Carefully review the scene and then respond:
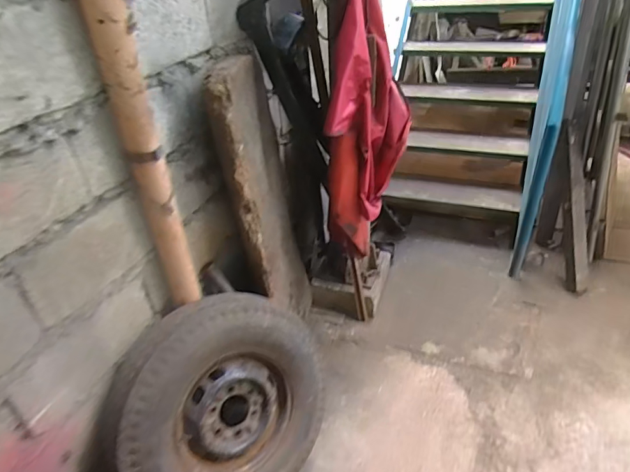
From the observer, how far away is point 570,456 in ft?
4.462

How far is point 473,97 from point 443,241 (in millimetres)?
790

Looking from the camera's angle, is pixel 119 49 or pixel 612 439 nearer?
pixel 119 49

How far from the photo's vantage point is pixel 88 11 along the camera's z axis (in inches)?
33.01

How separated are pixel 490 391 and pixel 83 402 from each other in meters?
1.331

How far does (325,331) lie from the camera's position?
185.5 centimetres

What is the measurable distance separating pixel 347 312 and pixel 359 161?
28.79 inches

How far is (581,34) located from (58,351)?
202.2 centimetres

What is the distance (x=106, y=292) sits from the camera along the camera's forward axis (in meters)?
1.058

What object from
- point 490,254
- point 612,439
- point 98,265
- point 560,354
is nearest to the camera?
point 98,265

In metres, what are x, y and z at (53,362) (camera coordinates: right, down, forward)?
(-0.585, 0.284, 0.957)

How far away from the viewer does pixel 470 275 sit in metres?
2.047

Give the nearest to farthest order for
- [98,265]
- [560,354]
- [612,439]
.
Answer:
[98,265] < [612,439] < [560,354]

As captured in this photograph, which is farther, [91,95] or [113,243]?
[113,243]

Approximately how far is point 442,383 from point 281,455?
27.06 inches

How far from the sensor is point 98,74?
3.063 ft

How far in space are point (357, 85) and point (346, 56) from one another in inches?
3.52

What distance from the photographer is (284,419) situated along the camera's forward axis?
1297 mm

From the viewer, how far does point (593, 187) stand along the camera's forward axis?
6.591ft

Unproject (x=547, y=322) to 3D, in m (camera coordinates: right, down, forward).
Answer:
(0.969, 0.361, 1.781)

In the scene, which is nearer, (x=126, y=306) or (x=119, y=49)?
(x=119, y=49)

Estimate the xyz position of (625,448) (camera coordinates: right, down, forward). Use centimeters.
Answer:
(98.3, 67.4, 135.4)

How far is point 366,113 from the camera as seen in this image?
1.333m
